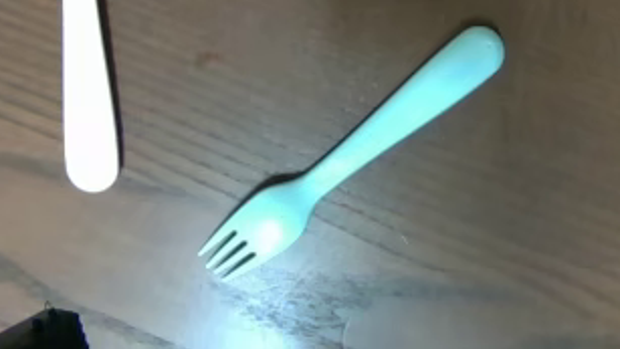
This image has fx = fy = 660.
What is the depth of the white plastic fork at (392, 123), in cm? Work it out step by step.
Actual size ≈ 16.0 cm
Edges: (211, 269), (499, 38)
Size in pixels = √((499 − 211)² + (269 − 38)²) = 369 px
Distance from the camera = focal length × actual size ÷ size in pixels = 660 × 16.0 ÷ 369 = 28.6 cm
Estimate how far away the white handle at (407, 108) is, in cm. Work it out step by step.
Actual size ≈ 10.5 cm
Edges: (307, 189), (498, 36)
Size in pixels = √((498 − 307)² + (189 − 36)²) = 245 px
Distance from the camera = focal length × actual size ÷ size in pixels = 660 × 10.5 ÷ 245 = 28.3 cm
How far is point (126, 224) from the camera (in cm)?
28.6
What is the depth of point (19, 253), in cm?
28.6
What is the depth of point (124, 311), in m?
0.289
